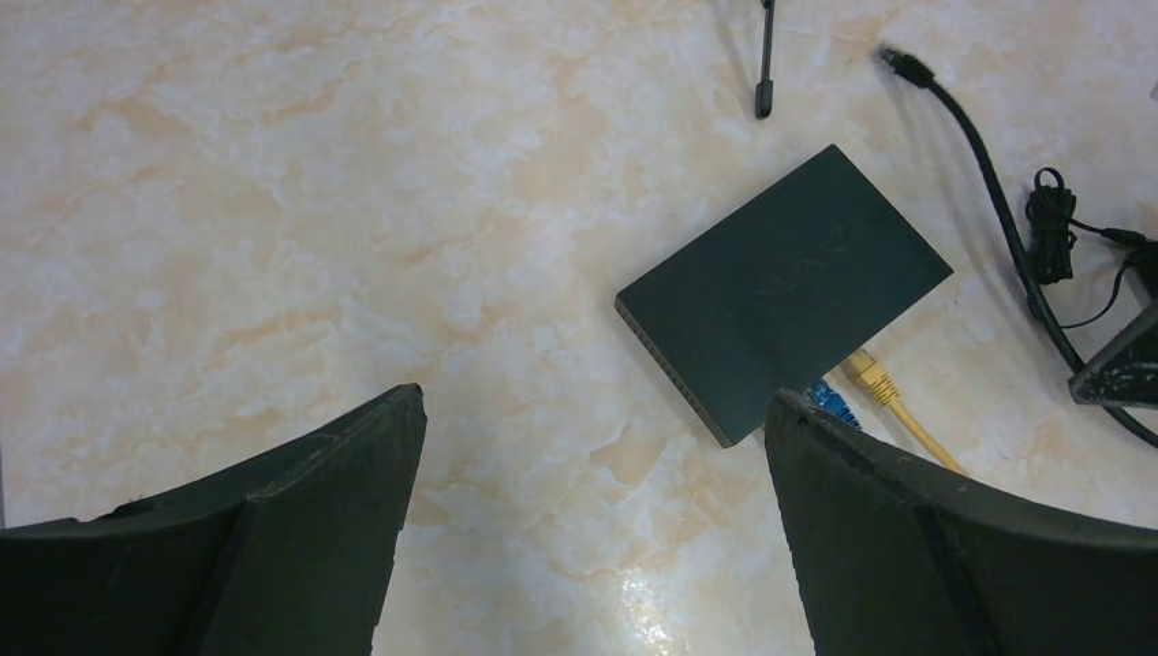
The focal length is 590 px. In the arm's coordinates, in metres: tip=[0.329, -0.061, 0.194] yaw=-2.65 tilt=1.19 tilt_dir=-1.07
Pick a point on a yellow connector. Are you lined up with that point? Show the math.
Yellow connector: at (866, 369)
Where the gripper would land if it went straight down: (595, 469)
Gap right in the image ≈ 0.145 m
Gap up in the image ≈ 0.051 m
Image right, in the arm's axes = (cos(yaw), sin(yaw)) = (cos(-2.65), sin(-2.65)) = (-0.882, -0.472)
Image up, in the arm's axes = (-sin(yaw), cos(yaw)) = (0.472, -0.882)
Move = gap right × image right + gap up × image up = 0.145 × (-0.882, -0.472) + 0.051 × (0.472, -0.882) = (-0.104, -0.113) m
New position = tip + move = (0.329, -0.061) + (-0.104, -0.113) = (0.225, -0.174) m
Length of the move = √((-0.104)² + (-0.113)²) = 0.154 m
Lined up (within 0.02 m)? 0.154 ≥ 0.02, so no
